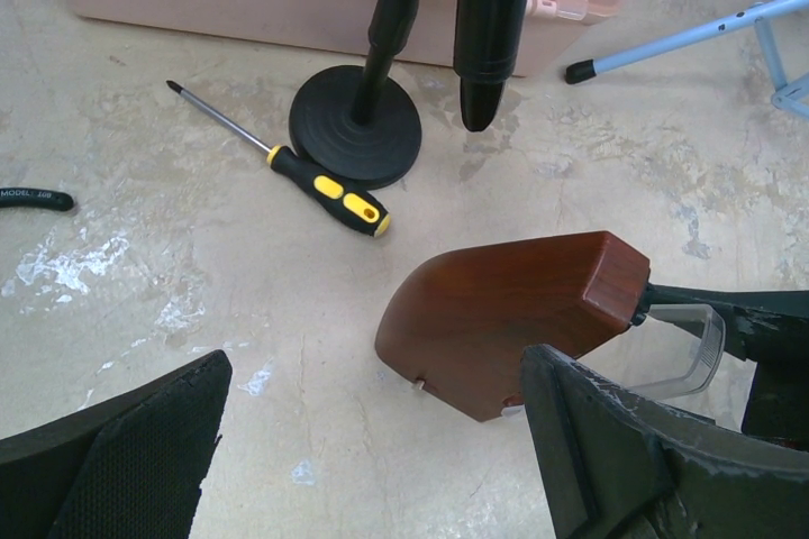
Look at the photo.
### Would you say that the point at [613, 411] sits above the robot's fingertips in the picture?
no

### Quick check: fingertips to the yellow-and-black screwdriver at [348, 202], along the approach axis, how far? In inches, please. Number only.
7.8

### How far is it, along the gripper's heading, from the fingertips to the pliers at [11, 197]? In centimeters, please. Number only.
16.6

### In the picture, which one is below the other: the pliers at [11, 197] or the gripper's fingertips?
the gripper's fingertips

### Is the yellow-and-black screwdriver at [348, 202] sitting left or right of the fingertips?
left

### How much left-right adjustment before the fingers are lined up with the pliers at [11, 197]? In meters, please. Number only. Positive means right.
-0.251

